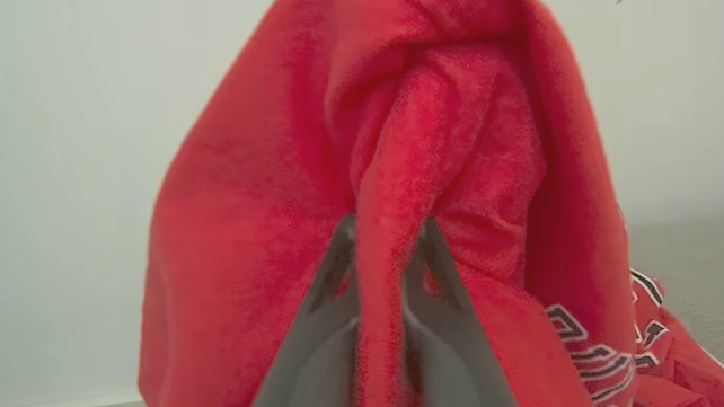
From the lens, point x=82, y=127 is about 0.583m away.
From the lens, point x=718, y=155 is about 0.623m away.
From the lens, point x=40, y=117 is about 0.576m away.
